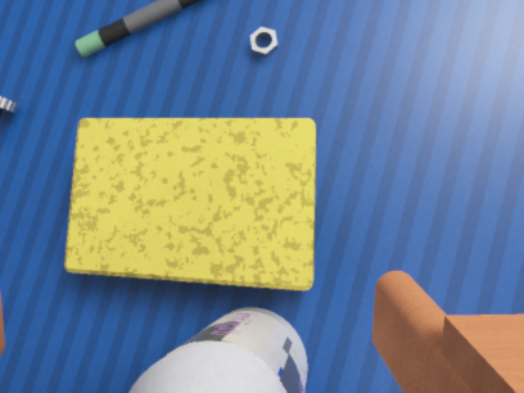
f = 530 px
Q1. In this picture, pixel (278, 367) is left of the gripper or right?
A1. right

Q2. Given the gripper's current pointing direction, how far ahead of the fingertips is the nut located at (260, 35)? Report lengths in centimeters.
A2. 15.7 centimeters

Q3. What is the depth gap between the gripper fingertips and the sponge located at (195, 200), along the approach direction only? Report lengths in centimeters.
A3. 10.6 centimeters

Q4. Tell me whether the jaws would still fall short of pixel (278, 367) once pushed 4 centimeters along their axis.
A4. no

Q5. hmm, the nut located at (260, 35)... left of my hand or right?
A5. right

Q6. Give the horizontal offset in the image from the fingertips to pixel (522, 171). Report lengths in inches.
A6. right by 5.8 inches

